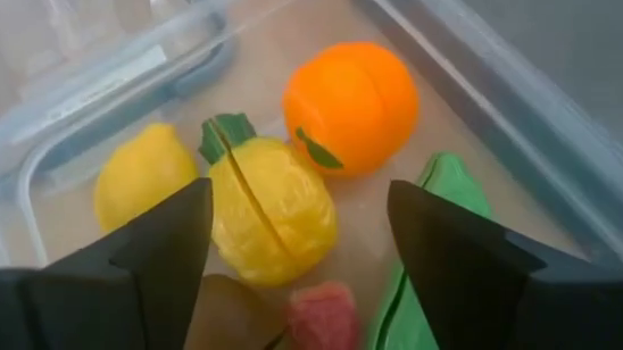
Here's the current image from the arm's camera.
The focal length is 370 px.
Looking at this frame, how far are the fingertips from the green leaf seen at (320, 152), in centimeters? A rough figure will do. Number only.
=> 4
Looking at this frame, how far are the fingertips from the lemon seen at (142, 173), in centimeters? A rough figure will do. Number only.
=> 6
